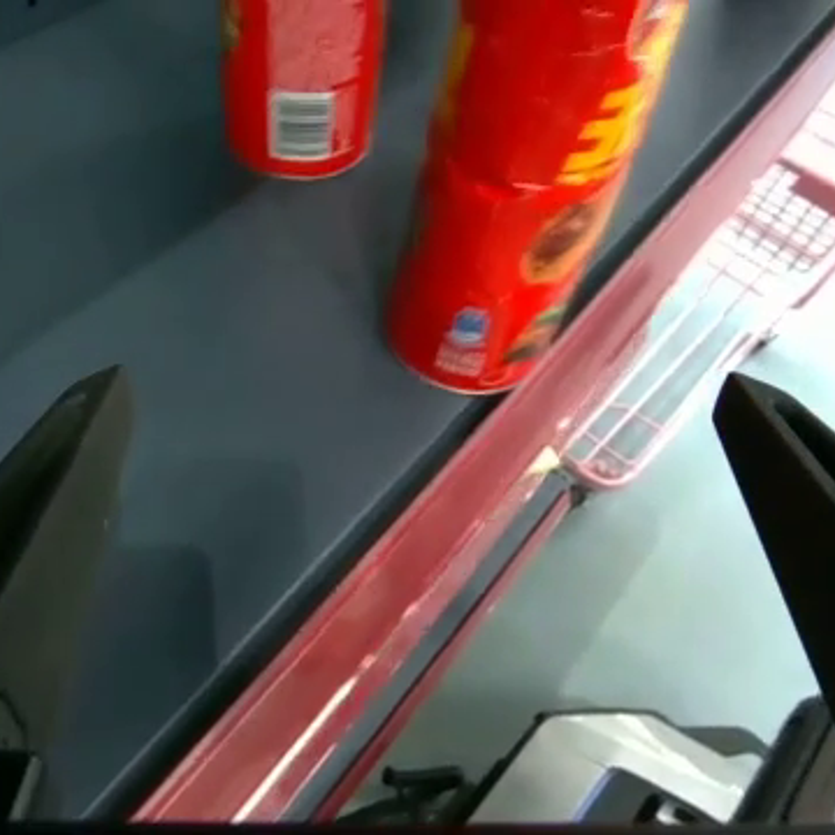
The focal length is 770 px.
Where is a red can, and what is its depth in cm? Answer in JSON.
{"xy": [305, 45], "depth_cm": 28.6}
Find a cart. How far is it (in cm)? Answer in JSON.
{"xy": [824, 212], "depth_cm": 74.1}
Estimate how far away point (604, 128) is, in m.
0.204
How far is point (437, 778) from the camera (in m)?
1.005
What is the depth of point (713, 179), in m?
0.373
